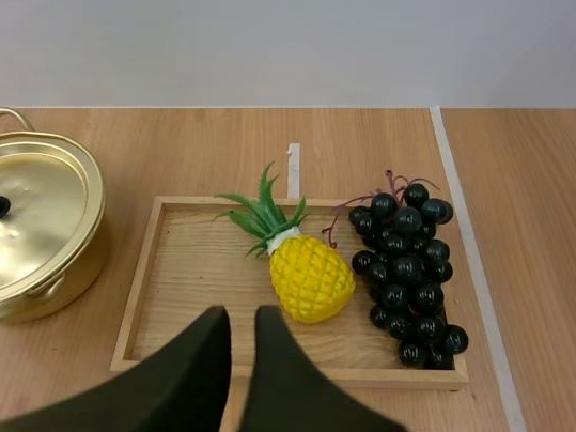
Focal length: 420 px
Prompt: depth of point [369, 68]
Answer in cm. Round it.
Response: 44

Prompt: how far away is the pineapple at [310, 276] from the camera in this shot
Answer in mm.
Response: 296

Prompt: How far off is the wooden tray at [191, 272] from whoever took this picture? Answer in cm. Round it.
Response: 36

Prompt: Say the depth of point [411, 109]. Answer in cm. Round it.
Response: 48

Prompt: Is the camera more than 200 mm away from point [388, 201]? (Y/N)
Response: Y

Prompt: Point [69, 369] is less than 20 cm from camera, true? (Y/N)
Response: N

